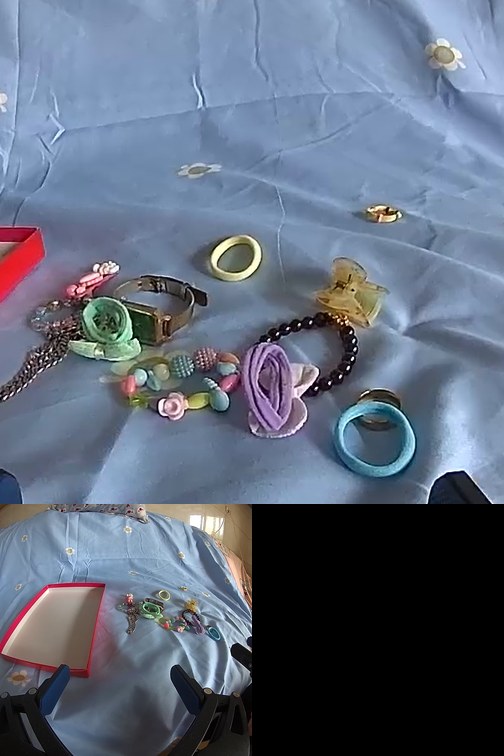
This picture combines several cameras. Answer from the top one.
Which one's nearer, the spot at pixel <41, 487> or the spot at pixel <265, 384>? The spot at pixel <41, 487>.
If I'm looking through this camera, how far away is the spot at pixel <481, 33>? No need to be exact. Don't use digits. Fifty-eight centimetres.
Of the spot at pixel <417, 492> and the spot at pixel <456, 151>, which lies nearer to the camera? The spot at pixel <417, 492>.
